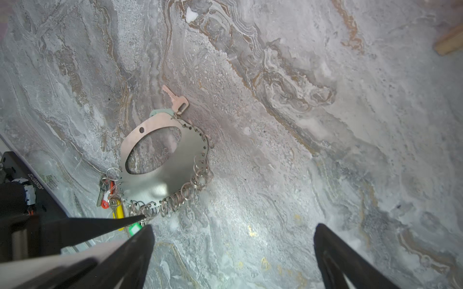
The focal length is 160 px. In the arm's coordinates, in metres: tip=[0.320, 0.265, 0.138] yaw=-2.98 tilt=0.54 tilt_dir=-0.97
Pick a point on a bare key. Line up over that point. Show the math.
Bare key: pixel (180, 103)
Where the gripper would land: (254, 183)
Error right in the picture ~ -0.108 m
Error up in the picture ~ 0.105 m
Picture right, in the arm's axes = (cos(yaw), sin(yaw)) = (cos(-2.98), sin(-2.98)) = (-0.987, -0.161)
Picture up, in the arm's axes = (-sin(yaw), cos(yaw)) = (0.161, -0.987)
Move = error right * picture right + error up * picture up = -0.108 * (-0.987, -0.161) + 0.105 * (0.161, -0.987) = (0.124, -0.086) m
New position = tip + move = (0.320, 0.265) + (0.124, -0.086) = (0.444, 0.179) m
Distance to move = sqrt(0.124**2 + (-0.086)**2) = 0.151 m
Lined up before moving (within 0.02 m)? 0.151 >= 0.02, so no
